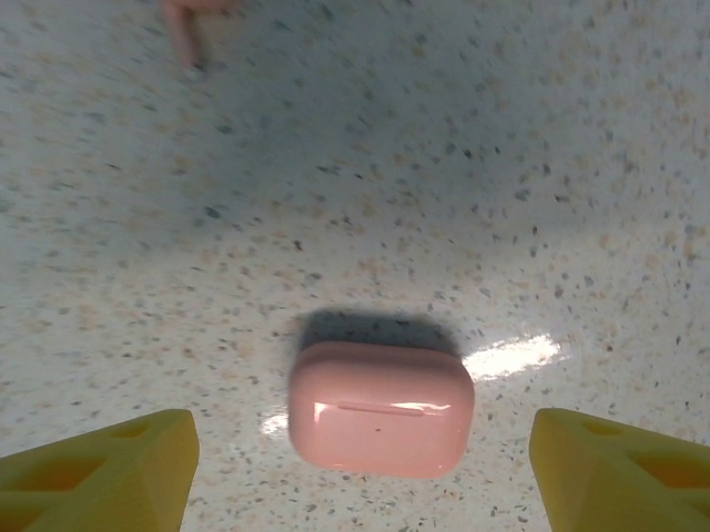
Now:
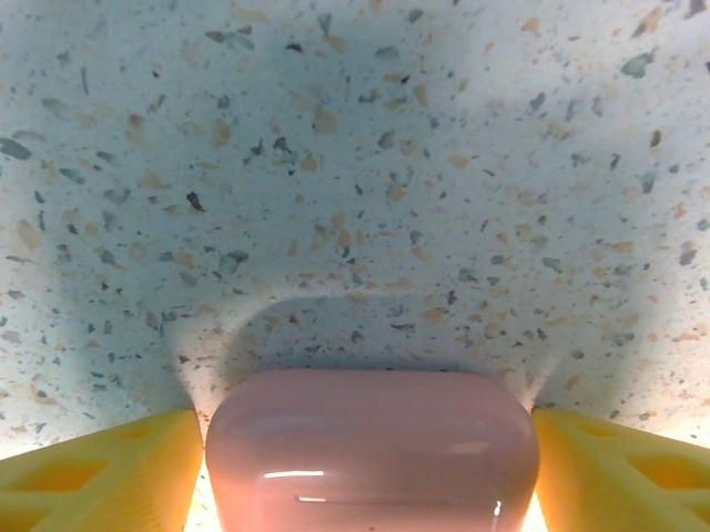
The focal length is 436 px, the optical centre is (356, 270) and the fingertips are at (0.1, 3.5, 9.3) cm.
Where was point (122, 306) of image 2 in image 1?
[247, 299]
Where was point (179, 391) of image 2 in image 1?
[269, 354]
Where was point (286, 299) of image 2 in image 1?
[338, 302]
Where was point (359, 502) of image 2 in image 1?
[373, 412]
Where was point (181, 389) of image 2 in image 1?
[271, 353]
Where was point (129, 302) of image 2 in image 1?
[251, 297]
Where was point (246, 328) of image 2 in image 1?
[314, 318]
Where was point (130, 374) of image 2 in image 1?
[242, 341]
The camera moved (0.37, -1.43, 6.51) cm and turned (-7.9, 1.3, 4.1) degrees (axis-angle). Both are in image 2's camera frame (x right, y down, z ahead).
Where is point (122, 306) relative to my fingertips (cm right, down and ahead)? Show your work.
Match in image 1: (247, 299)
Lens distortion: small
Without the rotation = (247, 299) rotated by (7.9, -1.3, -4.1) degrees = (237, 247)
Parallax in x = 237 − 122 = 115 px
Pixels from centre = 237 − 356 = -119 px
Depth = (focal length × move right − pixels from centre × move ahead) / parallax = (436 × 0.37 − (-119) × 6.51) / 115 = (161.32 − (-774.69)) / 115 = 936.01 / 115 = 8.1 cm
Right of the camera = (x − centre x) × depth / focal length = (122 − 356) × 8.1 / 436 = -4.3 cm
Down from the camera = (y − centre y) × depth / focal length = (306 − 270) × 8.1 / 436 = 0.7 cm
From the fingertips = (right, down, depth) − fingertips = (-4.3, 0.7, 8.1) − (0.1, 3.5, 9.3) = (-4.4, -2.8, -1.2) cm
Between the fingers? no
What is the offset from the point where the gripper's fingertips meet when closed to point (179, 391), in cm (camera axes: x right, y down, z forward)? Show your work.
Match in image 1: (269, 354)
Lens distortion: small
Without the rotation = (269, 354) rotated by (7.9, -1.3, -4.1) degrees = (264, 299)
Parallax in y = 299 − 391 = -92 px
Pixels from centre = 299 − 270 = 29 px
Depth = (focal length × move down − pixels from centre × move ahead) / parallax = (436 × (-1.43) − 29 × 6.51) / (-92) = (-623.48 − 188.79) / (-92) = -812.27 / (-92) = 8.8 cm
Right of the camera = (x − centre x) × depth / focal length = (179 − 356) × 8.8 / 436 = -3.6 cm
Down from the camera = (y − centre y) × depth / focal length = (391 − 270) × 8.8 / 436 = 2.4 cm
From the fingertips = (right, down, depth) − fingertips = (-3.6, 2.4, 8.8) − (0.1, 3.5, 9.3) = (-3.7, -1.1, -0.5) cm
Between the fingers? maybe
